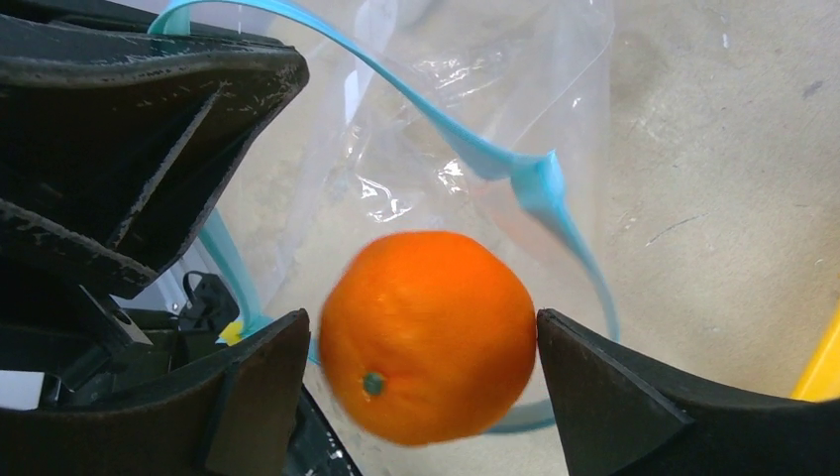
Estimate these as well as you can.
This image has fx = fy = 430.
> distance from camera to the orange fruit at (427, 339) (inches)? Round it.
5
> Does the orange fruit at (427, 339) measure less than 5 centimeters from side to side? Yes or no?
no
